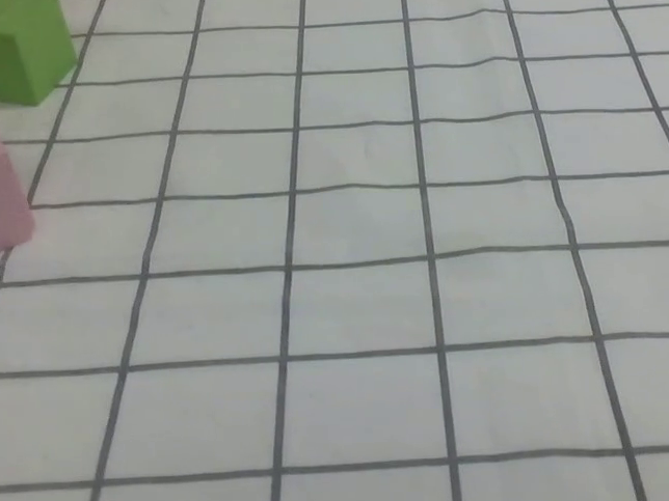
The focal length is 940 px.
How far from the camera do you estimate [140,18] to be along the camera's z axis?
46.6 centimetres

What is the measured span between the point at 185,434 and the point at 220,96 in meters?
0.18

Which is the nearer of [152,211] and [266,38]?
[152,211]

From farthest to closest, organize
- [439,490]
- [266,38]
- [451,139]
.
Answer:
[266,38] → [451,139] → [439,490]

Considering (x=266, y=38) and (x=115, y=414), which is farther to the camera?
(x=266, y=38)

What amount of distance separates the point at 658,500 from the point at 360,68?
0.24 metres

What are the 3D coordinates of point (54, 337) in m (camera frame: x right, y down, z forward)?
(-0.092, 0.029, 0.316)

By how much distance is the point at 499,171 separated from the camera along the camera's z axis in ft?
1.18

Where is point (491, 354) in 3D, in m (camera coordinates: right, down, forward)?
(0.050, 0.033, 0.294)

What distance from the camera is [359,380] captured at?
29.2 cm

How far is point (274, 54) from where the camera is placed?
1.427 feet

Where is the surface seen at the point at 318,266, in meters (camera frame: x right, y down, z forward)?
(-0.006, 0.005, 0.331)

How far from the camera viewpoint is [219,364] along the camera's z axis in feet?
0.99

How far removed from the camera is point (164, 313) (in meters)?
0.32

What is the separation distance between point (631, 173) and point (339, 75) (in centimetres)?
13.8

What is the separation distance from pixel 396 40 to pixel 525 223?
0.14m

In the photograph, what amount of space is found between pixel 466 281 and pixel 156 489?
121mm

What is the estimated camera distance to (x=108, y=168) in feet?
1.25

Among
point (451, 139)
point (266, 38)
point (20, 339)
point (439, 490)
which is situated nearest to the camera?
point (439, 490)

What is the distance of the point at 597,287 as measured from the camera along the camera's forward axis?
1.019 feet

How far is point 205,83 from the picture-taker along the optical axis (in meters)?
0.42
